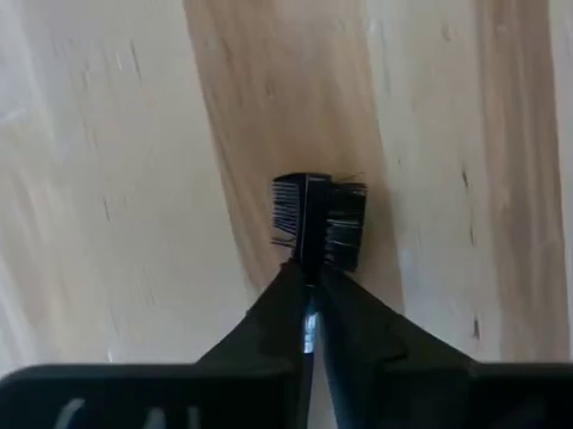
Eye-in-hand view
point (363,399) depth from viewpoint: 2.6 inches.
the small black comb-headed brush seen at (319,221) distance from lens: 3.6 inches.
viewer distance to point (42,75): 3.6 inches.
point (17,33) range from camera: 3.6 inches.
